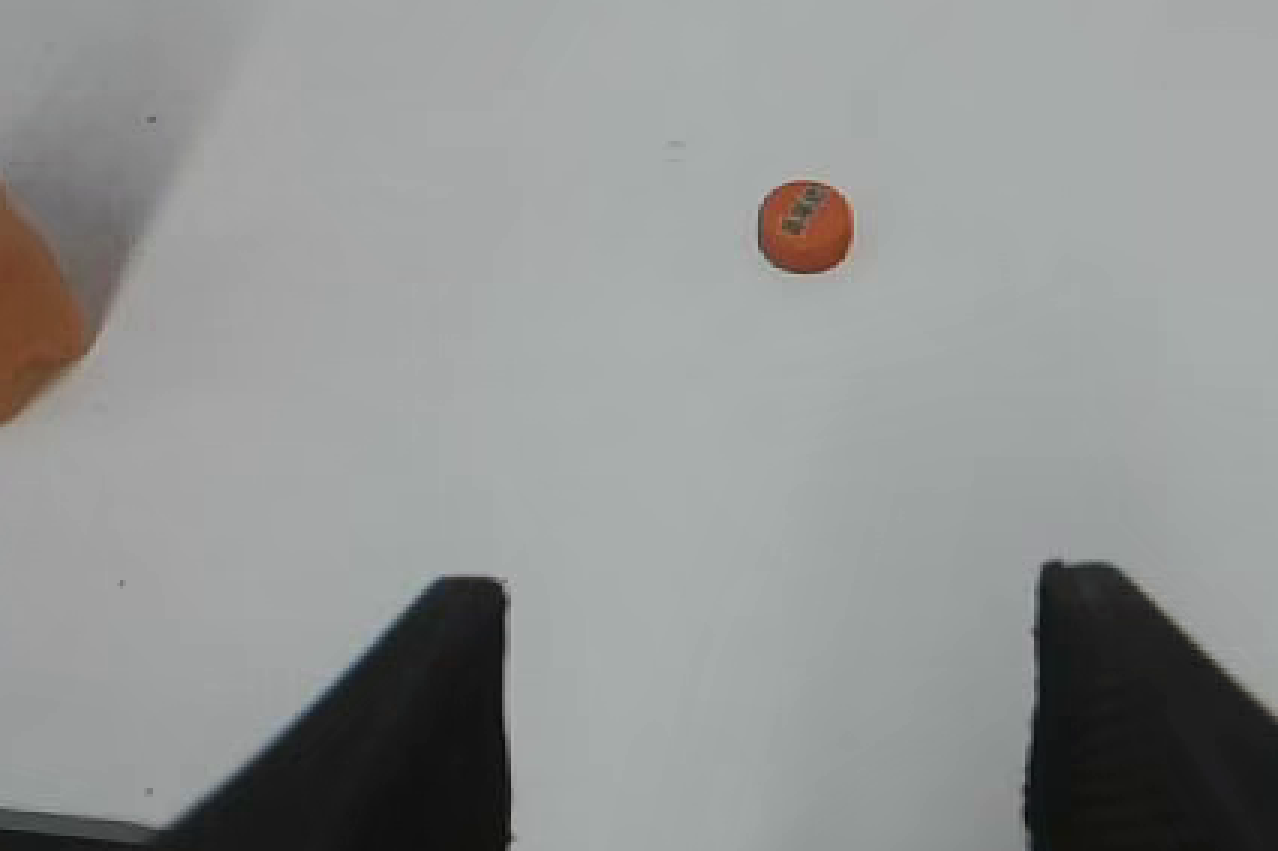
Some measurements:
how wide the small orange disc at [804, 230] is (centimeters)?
2.8 centimeters.

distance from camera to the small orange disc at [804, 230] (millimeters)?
438 millimeters.

